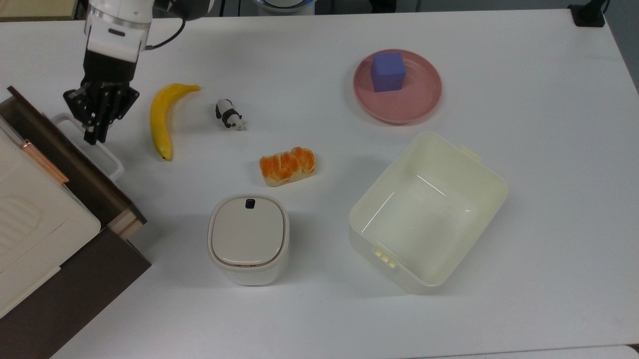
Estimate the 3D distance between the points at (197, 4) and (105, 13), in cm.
14.9
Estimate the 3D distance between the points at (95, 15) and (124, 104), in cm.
17.4
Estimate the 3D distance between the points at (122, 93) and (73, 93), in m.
0.075
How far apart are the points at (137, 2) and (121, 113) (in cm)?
20.9
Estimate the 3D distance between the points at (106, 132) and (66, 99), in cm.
10.3
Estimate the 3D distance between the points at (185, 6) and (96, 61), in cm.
16.6
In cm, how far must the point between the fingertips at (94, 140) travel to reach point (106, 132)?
2.4
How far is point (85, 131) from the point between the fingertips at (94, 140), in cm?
2.9
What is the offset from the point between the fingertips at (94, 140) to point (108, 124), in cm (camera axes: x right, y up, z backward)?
2.6, 2.8, 0.3
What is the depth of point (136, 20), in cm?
64.2
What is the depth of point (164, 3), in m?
0.717
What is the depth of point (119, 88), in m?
0.723
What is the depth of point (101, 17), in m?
0.623
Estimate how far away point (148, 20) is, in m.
0.658
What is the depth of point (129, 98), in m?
0.762
